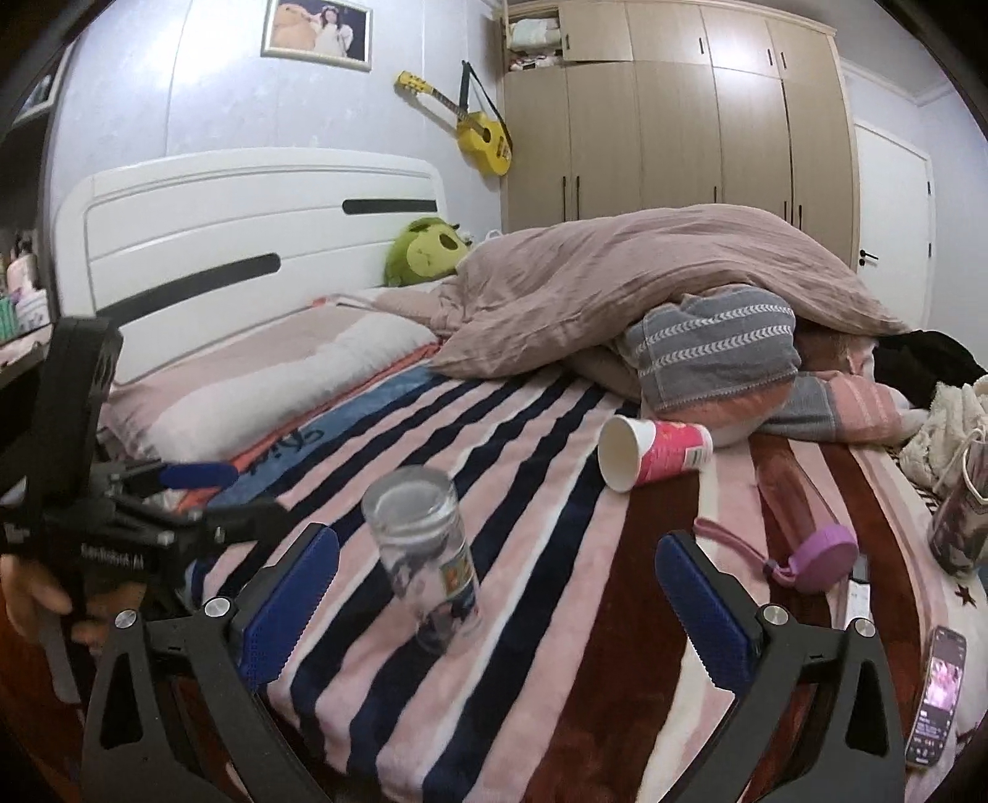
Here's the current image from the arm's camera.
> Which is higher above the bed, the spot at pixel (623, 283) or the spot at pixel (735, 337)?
the spot at pixel (623, 283)
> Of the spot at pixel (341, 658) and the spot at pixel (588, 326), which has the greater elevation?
the spot at pixel (588, 326)
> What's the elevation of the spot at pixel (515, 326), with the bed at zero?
9.1 centimeters
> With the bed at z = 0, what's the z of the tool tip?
17.5 centimeters
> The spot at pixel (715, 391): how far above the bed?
7.5 centimeters
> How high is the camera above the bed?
26.9 centimeters
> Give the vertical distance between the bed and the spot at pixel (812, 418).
1.9 centimeters
